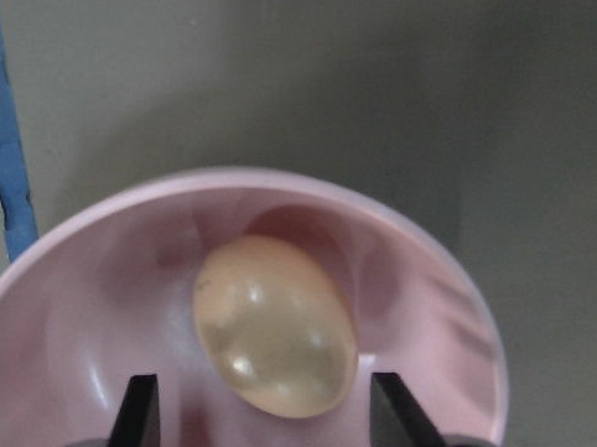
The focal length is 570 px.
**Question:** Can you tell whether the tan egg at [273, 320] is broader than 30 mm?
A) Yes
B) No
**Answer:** A

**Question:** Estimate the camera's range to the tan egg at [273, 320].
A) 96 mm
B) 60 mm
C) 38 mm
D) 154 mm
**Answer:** D

